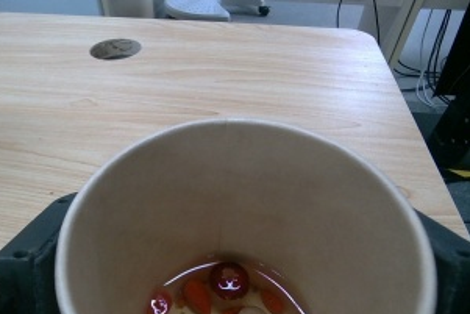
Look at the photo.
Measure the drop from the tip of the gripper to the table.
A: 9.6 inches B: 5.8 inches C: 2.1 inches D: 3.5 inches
C
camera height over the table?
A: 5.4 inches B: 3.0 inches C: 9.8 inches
A
